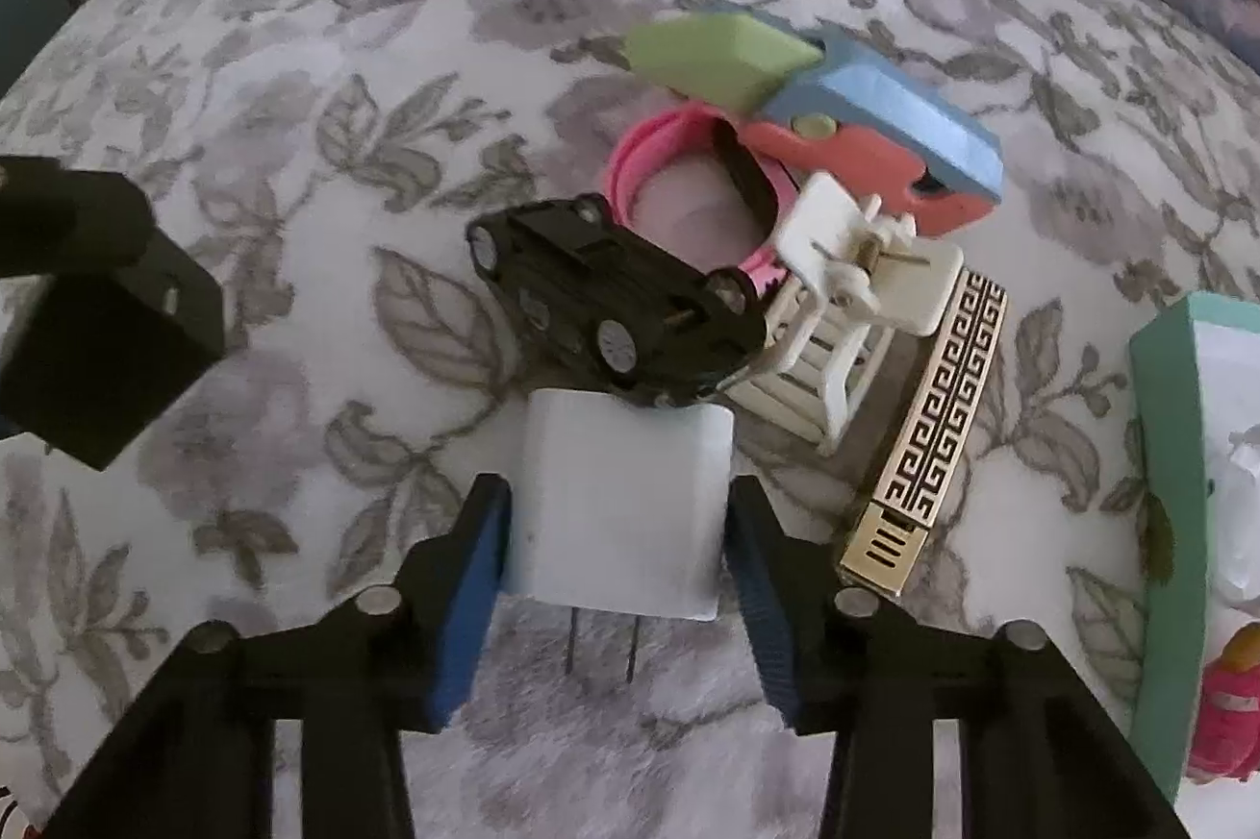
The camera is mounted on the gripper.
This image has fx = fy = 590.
> Can you tell me if the white charger near (x=617, y=490) is too wide for a gripper that opens to 7cm?
no
> Is the black toy car near (x=617, y=308) under 1cm across?
no
> If someone slid the black toy car near (x=617, y=308) over to the white charger near (x=617, y=490), would it travel up or down in the frame?
down
